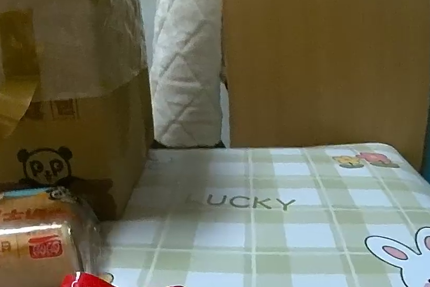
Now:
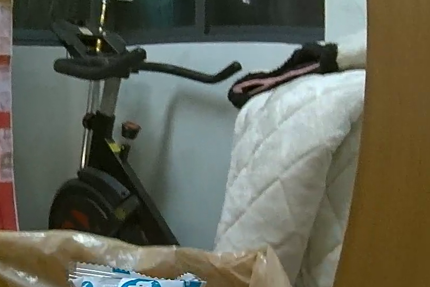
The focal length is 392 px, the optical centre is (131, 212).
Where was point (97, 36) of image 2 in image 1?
out of view
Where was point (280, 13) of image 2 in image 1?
out of view
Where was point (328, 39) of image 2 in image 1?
out of view
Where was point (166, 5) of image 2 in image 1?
out of view
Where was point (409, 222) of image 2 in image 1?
out of view
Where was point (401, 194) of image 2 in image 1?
out of view
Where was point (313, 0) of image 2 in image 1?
out of view
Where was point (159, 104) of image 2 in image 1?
out of view
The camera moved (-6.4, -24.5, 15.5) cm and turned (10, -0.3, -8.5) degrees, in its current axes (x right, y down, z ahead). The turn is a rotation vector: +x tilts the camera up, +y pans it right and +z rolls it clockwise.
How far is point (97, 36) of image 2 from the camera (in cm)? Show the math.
Match in image 1: out of view, so can't triangulate
Depth by eye ≈ 115.1 cm
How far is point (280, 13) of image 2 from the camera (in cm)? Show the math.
Match in image 1: out of view, so can't triangulate
Depth by eye ≈ 107.1 cm
